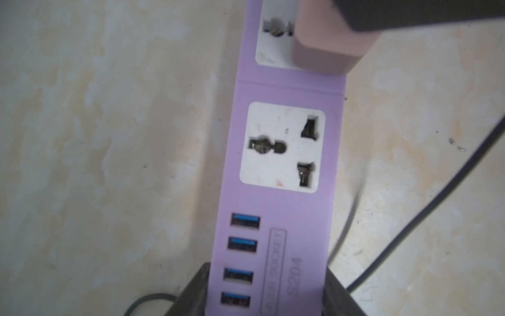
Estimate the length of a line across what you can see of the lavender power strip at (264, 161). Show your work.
Physical size ≈ 4.3 cm
Edges: (225, 157), (336, 169)
Size in pixels = √((336 − 225)² + (169 − 157)²) = 112 px
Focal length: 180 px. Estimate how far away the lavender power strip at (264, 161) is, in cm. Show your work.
Distance = focal length × physical size ÷ size in pixels = 180 × 4.3 ÷ 112 = 6.9 cm
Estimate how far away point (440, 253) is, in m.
0.095
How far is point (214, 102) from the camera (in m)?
0.102
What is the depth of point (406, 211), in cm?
9.6
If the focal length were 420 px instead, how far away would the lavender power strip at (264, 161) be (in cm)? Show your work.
Distance = focal length × physical size ÷ size in pixels = 420 × 4.3 ÷ 112 = 16.1 cm
